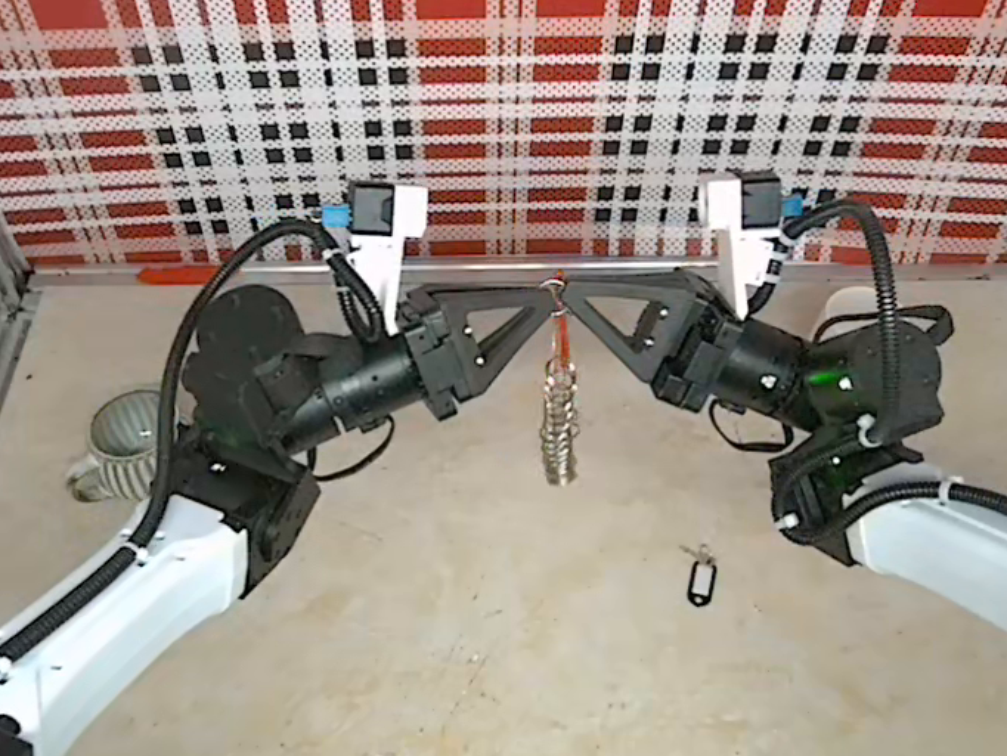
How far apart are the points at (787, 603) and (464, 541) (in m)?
0.301
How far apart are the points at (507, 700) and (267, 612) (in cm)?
23.2
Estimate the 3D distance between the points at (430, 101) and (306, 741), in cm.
64.7
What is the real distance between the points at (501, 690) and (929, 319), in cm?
48.2
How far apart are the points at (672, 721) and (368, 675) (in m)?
0.261
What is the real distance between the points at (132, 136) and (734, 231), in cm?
74.0
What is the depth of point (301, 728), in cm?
90.9
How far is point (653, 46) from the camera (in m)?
1.083
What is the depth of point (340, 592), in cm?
98.6
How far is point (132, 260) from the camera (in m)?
1.283
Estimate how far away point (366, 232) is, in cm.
65.6
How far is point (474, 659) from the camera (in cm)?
94.0
